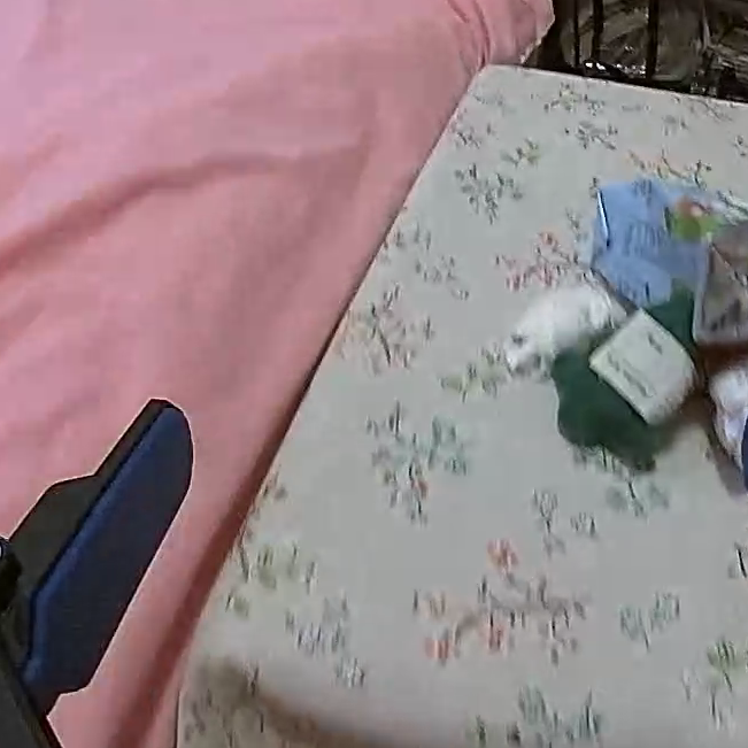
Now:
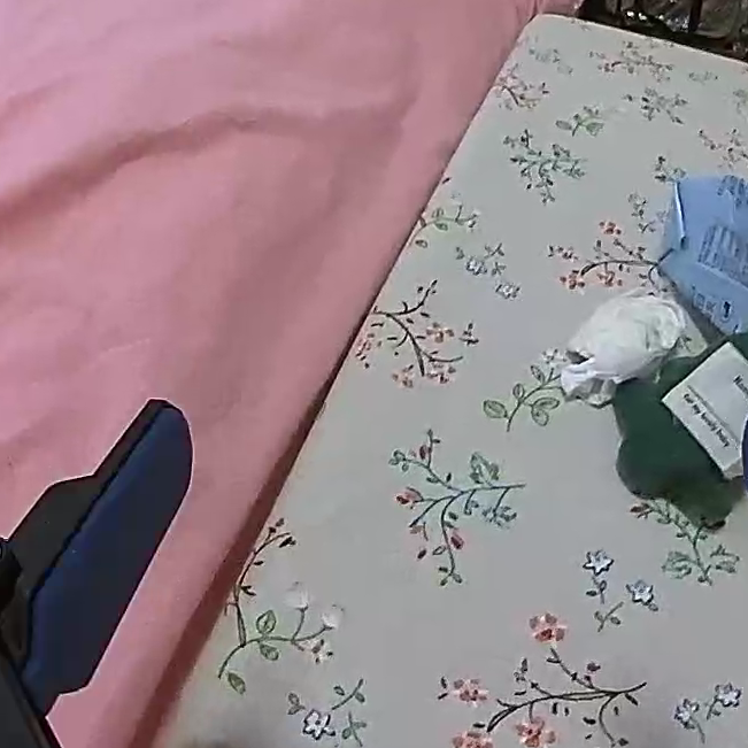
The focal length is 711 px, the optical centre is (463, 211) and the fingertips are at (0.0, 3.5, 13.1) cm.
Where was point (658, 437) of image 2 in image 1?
[590, 396]
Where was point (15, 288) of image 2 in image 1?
[42, 304]
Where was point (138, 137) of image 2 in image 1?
[141, 178]
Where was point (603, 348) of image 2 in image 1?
[541, 331]
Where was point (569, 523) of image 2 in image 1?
[517, 470]
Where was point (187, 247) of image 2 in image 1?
[189, 264]
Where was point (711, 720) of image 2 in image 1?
[654, 627]
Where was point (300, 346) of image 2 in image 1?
[285, 344]
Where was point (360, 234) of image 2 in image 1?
[333, 253]
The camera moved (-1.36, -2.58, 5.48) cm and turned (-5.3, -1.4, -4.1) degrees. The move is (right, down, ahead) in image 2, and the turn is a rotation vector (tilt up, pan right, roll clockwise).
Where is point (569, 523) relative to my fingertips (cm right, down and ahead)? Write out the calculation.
Match in image 1: (517, 470)
Lens distortion: too large to triangulate
Depth by eye ≈ 22.0 cm
Right of the camera ≈ 3.6 cm
Down from the camera ≈ 10.4 cm
Offset = (right, down, depth) - fingertips = (3.6, 10.4, 22.0) - (0.0, 3.5, 13.1) = (3.6, 6.9, 8.9) cm
Between the fingers? no
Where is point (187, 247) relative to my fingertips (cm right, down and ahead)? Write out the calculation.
Match in image 1: (189, 264)
Lens distortion: significant, but it mostly cancels in the depth
Corrected for the turn = (189, 264) rotated by (5.3, 1.4, 4.1) degrees = (208, 179)
Disparity in y = 179 - 247 = -68 px
Pixels from centre = 179 - 211 = -32 px
Depth = (focal length * move down - pixels from centre * move ahead) / disparity = (711 * (-2.58) - (-32) * 5.48) / (-68) = (-1834.38 - (-175.36)) / (-68) = -1659.02 / (-68) = 24.4 cm
Right of the camera ≈ -10.0 cm
Down from the camera ≈ 1.3 cm
Offset = (right, down, depth) - fingertips = (-10.0, 1.3, 24.4) - (0.0, 3.5, 13.1) = (-10.0, -2.2, 11.3) cm
Between the fingers? no
